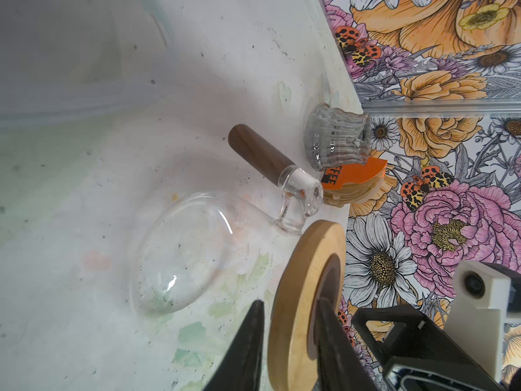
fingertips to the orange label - 39.4 centimeters
